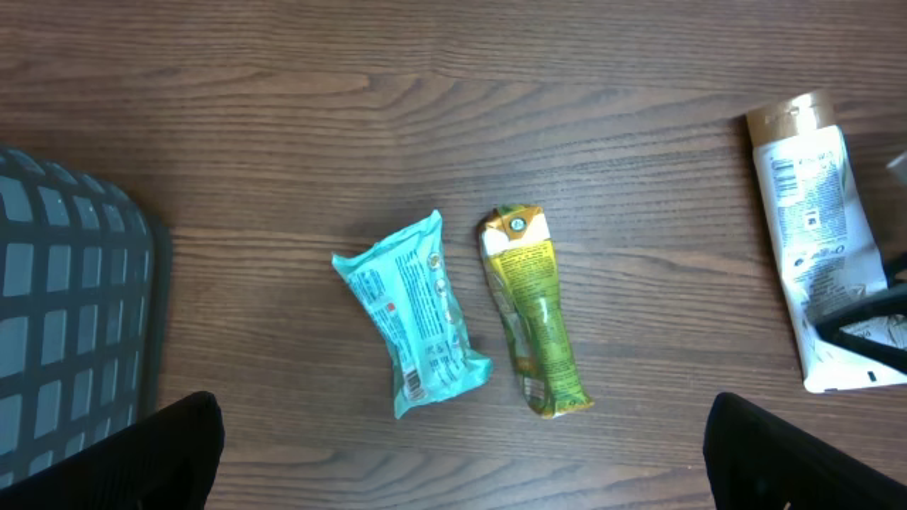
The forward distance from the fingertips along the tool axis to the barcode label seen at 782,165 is 23.9 cm.
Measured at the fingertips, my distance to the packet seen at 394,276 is 22.5 cm.
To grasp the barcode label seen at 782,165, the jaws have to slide right.
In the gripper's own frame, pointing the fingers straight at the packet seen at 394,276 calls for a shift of 4.2 cm to the left and 7.9 cm down.
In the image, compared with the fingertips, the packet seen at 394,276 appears higher.
